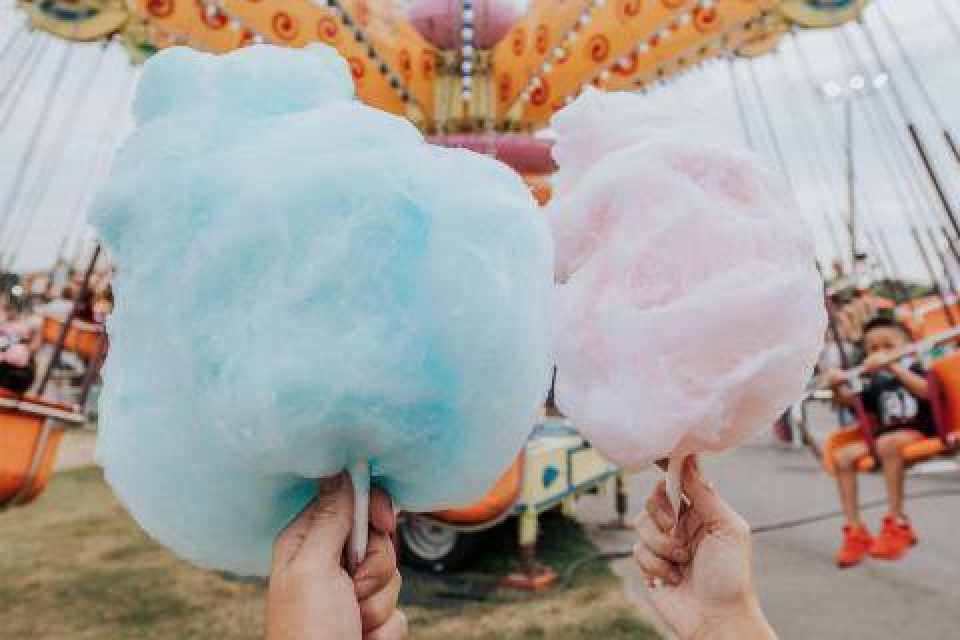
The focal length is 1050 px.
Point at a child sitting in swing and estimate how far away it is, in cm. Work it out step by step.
Position in the image: (891, 435)
Edge pixels: (873, 557), (893, 321)
Apparent size = √((893 - 873)² + (557 - 321)²) = 237 px
True size ≈ 94.0 cm
Depth = focal length × true size / apparent size = 1050 × 94.0 / 237 = 416.5 cm
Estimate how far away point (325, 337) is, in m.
1.458
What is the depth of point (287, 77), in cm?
157.3
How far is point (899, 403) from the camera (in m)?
4.191
